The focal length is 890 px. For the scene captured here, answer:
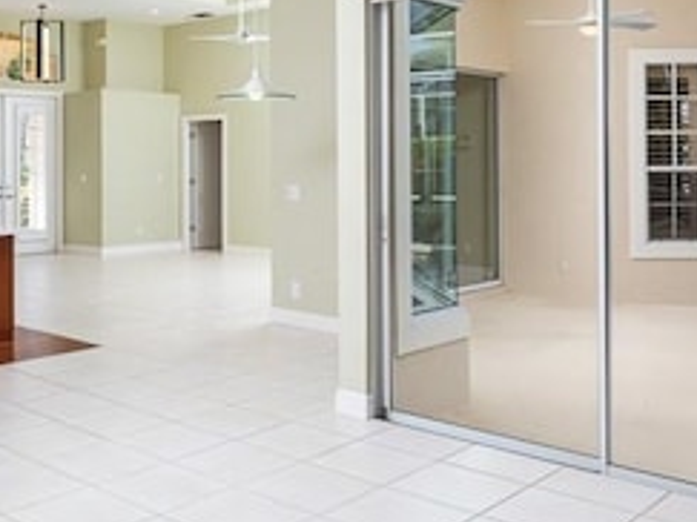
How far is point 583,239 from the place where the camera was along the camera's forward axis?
444 cm

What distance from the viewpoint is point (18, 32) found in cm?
1179

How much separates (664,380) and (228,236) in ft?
29.5

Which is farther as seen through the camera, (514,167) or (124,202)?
(124,202)

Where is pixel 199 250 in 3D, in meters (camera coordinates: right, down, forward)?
(-2.31, -0.17, 13.42)

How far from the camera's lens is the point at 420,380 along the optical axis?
493 cm

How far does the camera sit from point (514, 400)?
4.97 meters

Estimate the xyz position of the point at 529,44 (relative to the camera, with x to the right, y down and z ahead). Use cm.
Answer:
(89, -111, 465)

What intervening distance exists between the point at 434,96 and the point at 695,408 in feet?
6.72

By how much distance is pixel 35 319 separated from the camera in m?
7.49

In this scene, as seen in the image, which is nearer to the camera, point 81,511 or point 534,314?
point 81,511

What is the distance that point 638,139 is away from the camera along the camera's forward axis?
4507 mm

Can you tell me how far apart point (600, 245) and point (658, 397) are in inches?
48.4

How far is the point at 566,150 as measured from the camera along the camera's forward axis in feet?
15.5

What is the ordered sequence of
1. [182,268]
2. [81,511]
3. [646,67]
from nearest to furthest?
[81,511] → [646,67] → [182,268]

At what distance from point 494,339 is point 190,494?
200 cm

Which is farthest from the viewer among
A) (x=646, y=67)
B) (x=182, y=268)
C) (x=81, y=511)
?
(x=182, y=268)

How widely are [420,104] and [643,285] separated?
4.65 feet

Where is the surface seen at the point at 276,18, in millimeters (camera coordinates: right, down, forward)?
(-607, -2011, 7220)

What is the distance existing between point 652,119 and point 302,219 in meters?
3.26

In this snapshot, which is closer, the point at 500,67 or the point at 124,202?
the point at 500,67

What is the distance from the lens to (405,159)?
4.86 metres

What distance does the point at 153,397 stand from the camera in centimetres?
511
